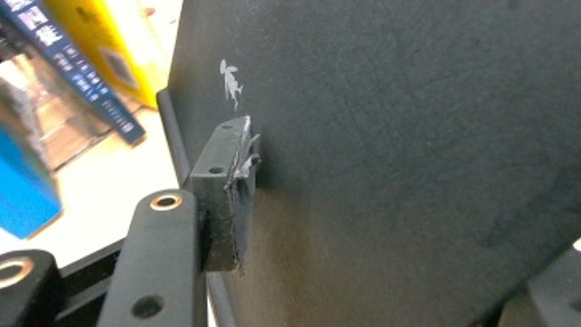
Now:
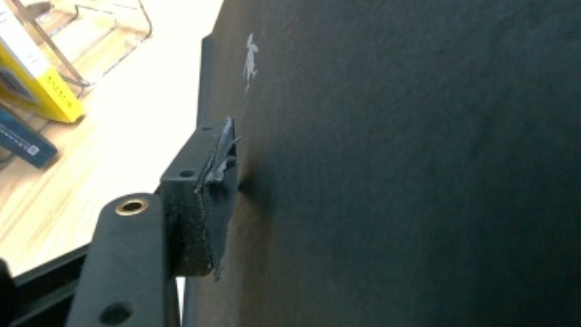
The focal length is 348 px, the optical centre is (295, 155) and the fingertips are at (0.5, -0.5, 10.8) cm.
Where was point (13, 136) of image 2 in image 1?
[116, 112]
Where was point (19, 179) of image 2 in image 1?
[111, 152]
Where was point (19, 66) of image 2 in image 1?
[130, 54]
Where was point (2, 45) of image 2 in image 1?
[120, 33]
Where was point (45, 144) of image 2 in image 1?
[137, 124]
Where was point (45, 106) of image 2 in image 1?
[142, 92]
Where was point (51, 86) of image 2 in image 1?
[151, 74]
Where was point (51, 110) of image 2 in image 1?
[146, 97]
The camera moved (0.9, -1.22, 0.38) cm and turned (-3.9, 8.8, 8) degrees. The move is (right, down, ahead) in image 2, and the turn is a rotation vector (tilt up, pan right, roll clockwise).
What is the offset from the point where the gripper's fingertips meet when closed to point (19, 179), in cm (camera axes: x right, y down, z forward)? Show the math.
Match in image 1: (111, 152)
Lens distortion: small
Corrected for the turn = (111, 152) rotated by (3.9, -8.8, -8) degrees = (36, 159)
Disparity in y = 159 - 179 = -20 px
Pixels from centre = 159 - 155 = 4 px
Depth = (focal length × move down - pixels from centre × move ahead) / disparity = (348 × (-1.22) - 4 × 0.38) / (-20) = (-424.56 - 1.52) / (-20) = -426.08 / (-20) = 21.3 cm
Right of the camera ≈ -17.1 cm
Down from the camera ≈ 1.5 cm
From the fingertips = (right, down, depth) - fingertips = (-17.1, 1.5, 21.3) - (0.5, -0.5, 10.8) = (-17.6, 2.0, 10.5) cm
Between the fingers? no
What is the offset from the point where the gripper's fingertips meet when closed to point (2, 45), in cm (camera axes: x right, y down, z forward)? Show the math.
Match in image 1: (120, 33)
Lens distortion: small, but the parallax is too slight for a reliable depth
Depth by eye ≈ 19.3 cm
Right of the camera ≈ -16.4 cm
Down from the camera ≈ -6.2 cm
From the fingertips = (right, down, depth) - fingertips = (-16.4, -6.2, 19.3) - (0.5, -0.5, 10.8) = (-16.9, -5.7, 8.5) cm
Between the fingers? no
